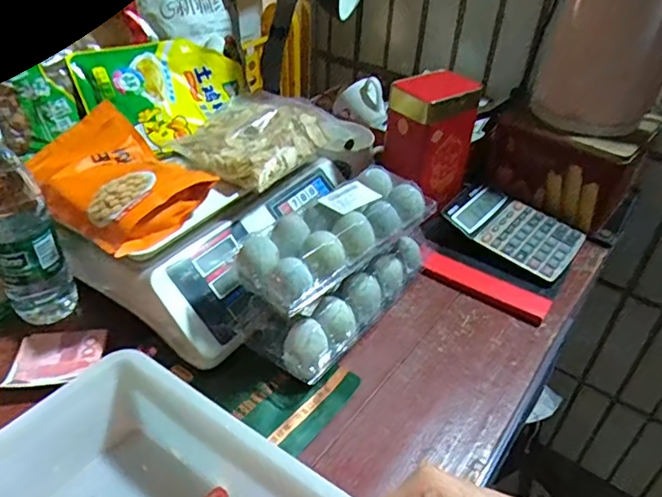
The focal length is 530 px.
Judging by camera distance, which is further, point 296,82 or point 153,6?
point 296,82

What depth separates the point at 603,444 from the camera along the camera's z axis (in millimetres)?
1127

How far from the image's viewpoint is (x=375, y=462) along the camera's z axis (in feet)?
1.59

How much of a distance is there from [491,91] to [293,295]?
2.531 feet

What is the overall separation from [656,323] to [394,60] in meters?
0.72

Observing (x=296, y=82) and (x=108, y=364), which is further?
(x=296, y=82)

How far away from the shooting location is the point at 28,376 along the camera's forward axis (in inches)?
20.55

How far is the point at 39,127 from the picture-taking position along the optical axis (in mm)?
634

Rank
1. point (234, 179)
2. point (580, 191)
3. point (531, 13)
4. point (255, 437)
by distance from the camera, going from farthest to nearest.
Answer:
point (531, 13) → point (580, 191) → point (234, 179) → point (255, 437)

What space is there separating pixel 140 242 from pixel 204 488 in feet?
0.79

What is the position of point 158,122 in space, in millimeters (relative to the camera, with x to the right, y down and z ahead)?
(-220, -161, 677)

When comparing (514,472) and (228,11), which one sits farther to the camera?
(514,472)

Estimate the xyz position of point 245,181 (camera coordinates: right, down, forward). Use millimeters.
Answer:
(-100, -79, 620)

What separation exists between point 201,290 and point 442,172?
0.36 metres

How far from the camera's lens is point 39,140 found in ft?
2.09

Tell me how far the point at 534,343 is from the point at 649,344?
519 millimetres

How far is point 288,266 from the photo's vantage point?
48.9cm

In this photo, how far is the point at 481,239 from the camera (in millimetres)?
705

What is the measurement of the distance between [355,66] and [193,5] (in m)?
0.54

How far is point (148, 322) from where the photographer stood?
1.846ft

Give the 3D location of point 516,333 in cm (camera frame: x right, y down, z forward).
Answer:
(21.5, 9.8, 61.2)

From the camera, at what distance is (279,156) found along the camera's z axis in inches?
24.79

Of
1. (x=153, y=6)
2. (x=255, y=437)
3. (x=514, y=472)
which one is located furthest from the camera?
(x=514, y=472)
